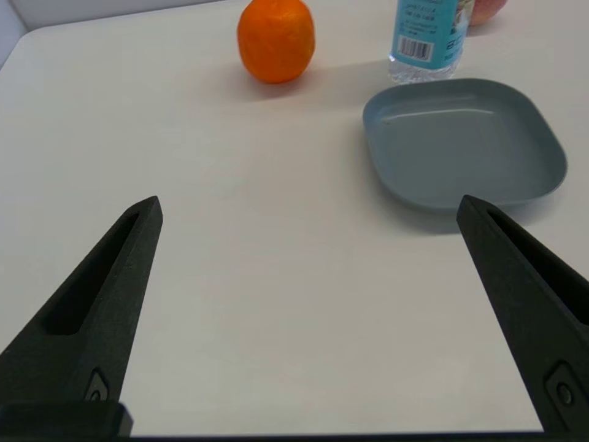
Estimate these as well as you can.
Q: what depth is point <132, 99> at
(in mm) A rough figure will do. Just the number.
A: 405
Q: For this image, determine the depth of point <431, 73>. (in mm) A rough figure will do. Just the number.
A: 358
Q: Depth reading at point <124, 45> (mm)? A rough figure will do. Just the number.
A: 472
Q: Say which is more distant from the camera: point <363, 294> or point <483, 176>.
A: point <483, 176>
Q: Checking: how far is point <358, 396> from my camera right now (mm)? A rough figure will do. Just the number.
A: 219
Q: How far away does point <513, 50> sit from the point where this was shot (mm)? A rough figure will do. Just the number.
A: 400
